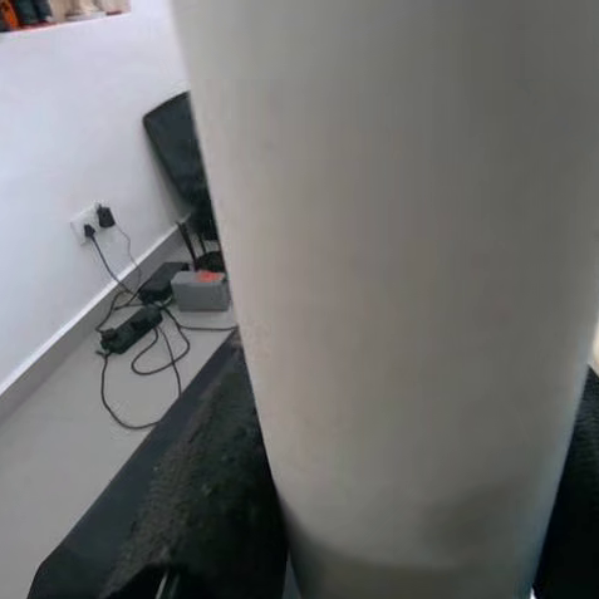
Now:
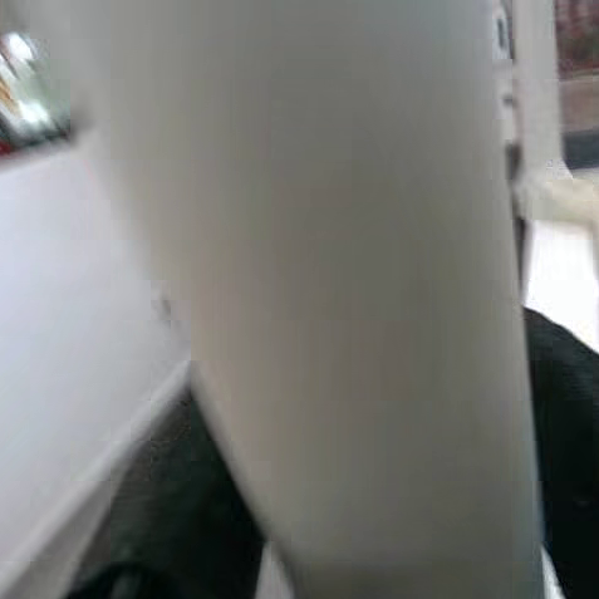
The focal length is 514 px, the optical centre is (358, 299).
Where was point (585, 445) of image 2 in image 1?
on the gripper
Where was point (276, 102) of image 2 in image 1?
out of view
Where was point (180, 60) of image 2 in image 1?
out of view
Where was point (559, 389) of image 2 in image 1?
on the gripper
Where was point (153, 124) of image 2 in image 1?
out of view
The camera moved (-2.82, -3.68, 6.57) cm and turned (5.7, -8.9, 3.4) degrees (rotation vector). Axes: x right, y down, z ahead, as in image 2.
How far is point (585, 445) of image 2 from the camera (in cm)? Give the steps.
Match in image 1: it moves with the camera, so can't triangulate
Depth by eye ≈ 6.2 cm
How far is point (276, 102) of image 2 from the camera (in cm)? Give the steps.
Match in image 1: out of view, so can't triangulate
Depth by eye ≈ 5.3 cm
